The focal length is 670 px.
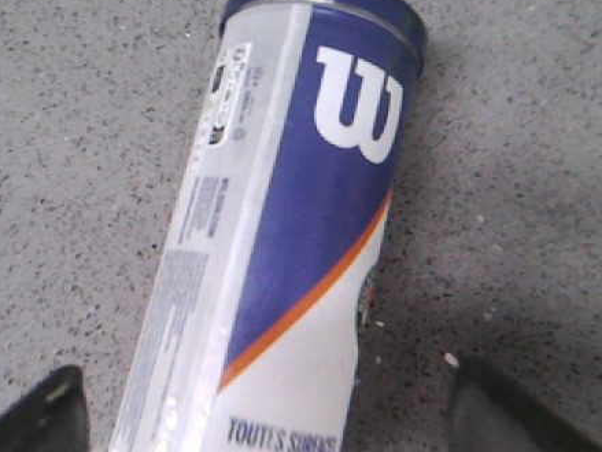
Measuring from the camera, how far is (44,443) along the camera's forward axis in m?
0.094

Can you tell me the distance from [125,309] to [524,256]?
0.162 m

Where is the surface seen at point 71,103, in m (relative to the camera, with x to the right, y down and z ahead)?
(-0.102, -0.054, 0.296)

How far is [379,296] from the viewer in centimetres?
27.3

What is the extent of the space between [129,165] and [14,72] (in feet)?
0.234

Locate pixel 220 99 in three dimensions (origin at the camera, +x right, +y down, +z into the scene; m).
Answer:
(-0.027, -0.043, 0.227)

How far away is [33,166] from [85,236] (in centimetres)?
4.0

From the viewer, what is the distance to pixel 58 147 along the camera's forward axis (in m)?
0.291

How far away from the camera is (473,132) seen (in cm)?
28.8

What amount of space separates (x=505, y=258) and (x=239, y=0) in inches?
5.64

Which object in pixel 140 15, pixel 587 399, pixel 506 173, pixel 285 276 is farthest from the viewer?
pixel 140 15

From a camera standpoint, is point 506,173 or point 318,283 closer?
point 318,283

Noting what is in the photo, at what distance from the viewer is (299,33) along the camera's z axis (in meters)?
0.221

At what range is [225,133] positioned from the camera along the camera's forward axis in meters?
0.219

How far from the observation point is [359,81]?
0.220 meters

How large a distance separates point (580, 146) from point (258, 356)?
17.0 cm

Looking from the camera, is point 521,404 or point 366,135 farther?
point 366,135

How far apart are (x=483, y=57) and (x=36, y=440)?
0.257m

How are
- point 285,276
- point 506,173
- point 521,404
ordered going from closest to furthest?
point 521,404
point 285,276
point 506,173

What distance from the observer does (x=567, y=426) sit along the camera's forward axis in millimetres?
93

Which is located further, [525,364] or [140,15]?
[140,15]

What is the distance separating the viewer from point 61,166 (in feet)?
0.947

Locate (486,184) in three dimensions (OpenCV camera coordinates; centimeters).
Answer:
(7.6, -1.7, 28.3)
